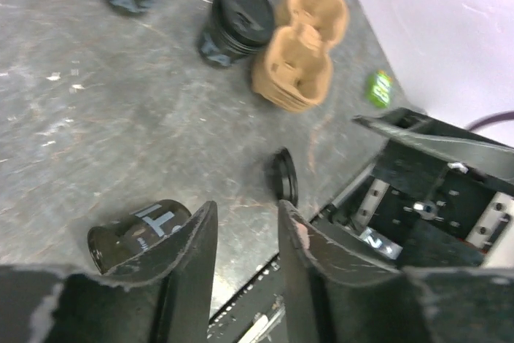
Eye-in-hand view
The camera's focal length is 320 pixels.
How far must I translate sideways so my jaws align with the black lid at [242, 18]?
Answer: 0.6 centimeters to the left
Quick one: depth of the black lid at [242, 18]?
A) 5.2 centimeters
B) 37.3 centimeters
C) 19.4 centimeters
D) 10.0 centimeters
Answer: B)
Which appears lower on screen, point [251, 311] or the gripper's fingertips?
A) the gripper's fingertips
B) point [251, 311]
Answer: B)
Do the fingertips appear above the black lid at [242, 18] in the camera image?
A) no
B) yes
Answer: A)
